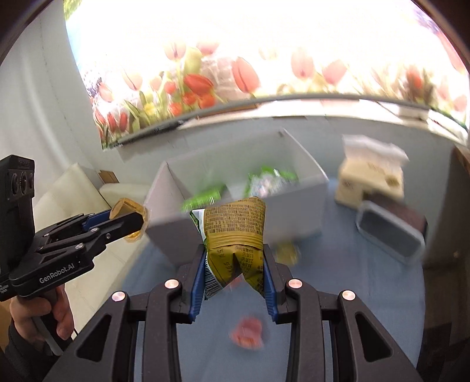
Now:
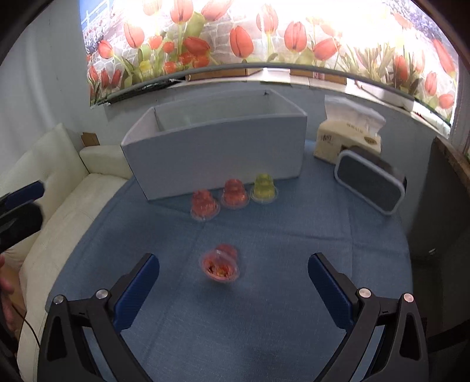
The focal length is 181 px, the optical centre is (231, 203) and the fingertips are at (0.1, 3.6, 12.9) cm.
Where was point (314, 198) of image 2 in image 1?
[335, 256]
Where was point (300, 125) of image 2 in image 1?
[321, 190]
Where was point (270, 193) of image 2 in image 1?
[293, 258]
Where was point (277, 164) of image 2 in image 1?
[299, 225]
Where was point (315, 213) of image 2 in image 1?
[336, 273]
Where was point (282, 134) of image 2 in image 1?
[304, 200]
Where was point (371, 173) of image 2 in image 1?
[392, 227]
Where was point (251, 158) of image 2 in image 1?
[273, 225]
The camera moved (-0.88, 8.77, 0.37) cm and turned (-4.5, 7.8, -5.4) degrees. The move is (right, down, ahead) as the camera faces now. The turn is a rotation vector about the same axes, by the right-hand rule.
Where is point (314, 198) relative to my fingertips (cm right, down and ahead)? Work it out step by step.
Same point in image 1: (335, 256)
Lens distortion: too large to triangulate
Depth ≈ 27.4 cm
Right of the camera ≈ 13.5 cm
Down from the camera ≈ -0.7 cm
From the fingertips = (right, down, depth) − fingertips = (13.5, -0.7, 27.4) − (0.1, 3.6, 12.9) = (13.4, -4.3, 14.5) cm
Between the fingers? no
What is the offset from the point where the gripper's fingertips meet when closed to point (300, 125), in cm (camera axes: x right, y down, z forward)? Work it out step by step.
Same point in image 1: (321, 190)
Lens distortion: too large to triangulate
Depth ≈ 24.0 cm
Right of the camera ≈ 10.3 cm
Down from the camera ≈ -11.7 cm
From the fingertips = (right, down, depth) − fingertips = (10.3, -11.7, 24.0) − (0.1, 3.6, 12.9) = (10.2, -15.3, 11.1) cm
Between the fingers? no
